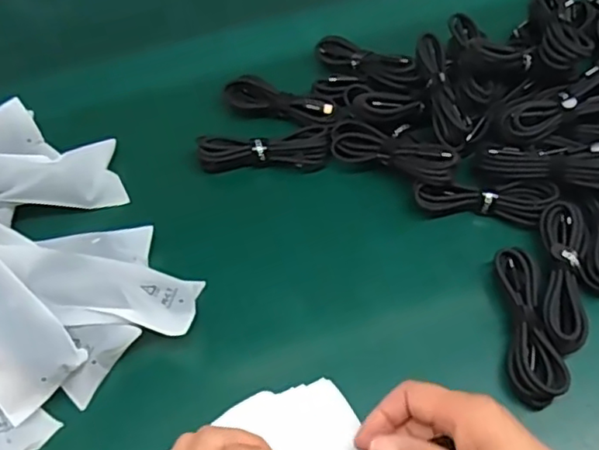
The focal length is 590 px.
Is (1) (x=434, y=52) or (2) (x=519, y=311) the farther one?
(1) (x=434, y=52)

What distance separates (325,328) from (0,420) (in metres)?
0.223

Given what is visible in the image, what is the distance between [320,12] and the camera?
0.675 meters

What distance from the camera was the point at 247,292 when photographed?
1.492 feet

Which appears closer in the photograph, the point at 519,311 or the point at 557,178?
the point at 519,311

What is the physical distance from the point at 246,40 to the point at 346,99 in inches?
6.67

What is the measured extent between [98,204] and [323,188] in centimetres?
18.6

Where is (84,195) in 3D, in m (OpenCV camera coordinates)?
(-0.173, -0.024, 0.480)

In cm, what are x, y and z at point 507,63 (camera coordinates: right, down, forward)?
(16.9, -13.2, 48.4)

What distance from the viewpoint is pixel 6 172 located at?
0.447 metres

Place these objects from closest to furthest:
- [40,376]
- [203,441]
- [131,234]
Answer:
[203,441] → [40,376] → [131,234]

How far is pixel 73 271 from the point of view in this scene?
421mm

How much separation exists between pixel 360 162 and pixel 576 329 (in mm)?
206

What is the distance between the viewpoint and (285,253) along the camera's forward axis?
1.553 ft

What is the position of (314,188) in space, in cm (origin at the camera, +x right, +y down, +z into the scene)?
(1.3, -3.0, 49.8)

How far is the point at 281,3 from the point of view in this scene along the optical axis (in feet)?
2.255

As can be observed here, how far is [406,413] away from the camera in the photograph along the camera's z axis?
34.2 cm

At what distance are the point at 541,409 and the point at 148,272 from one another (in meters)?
0.284

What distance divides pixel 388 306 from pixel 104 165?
26.0 centimetres

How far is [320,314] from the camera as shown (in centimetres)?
44.4

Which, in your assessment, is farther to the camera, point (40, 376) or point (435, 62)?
point (435, 62)

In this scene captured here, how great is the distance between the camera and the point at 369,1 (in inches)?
26.99

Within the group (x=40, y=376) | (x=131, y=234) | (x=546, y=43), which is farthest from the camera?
(x=546, y=43)
